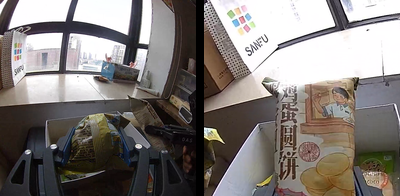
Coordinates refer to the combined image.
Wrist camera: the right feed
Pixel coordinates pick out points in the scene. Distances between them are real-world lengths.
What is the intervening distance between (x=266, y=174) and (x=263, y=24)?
32.29 inches

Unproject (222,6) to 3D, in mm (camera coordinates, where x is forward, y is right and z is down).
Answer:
(707, -353, -414)

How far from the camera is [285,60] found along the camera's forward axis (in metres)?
0.736

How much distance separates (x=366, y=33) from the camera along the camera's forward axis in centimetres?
64.5

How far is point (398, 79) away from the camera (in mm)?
333

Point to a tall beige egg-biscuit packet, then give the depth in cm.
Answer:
(316,172), 8.7 cm

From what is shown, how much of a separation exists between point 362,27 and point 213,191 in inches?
42.98

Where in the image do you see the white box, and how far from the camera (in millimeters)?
[240,166], 332 millimeters

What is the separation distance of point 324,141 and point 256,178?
0.319m

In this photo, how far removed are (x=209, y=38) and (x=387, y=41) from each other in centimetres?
71.9

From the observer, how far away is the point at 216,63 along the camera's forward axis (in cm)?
77.6

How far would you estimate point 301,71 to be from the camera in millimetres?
546

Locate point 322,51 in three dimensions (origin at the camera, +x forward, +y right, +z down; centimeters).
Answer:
(64.2, 6.9, -16.5)

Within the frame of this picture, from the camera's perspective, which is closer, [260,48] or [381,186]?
[381,186]

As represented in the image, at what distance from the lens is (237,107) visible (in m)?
0.556

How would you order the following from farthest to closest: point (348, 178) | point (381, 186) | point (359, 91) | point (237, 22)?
point (237, 22) > point (359, 91) > point (381, 186) > point (348, 178)

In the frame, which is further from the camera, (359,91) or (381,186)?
(359,91)

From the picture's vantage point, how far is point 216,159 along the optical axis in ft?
2.654

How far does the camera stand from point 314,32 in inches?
37.14
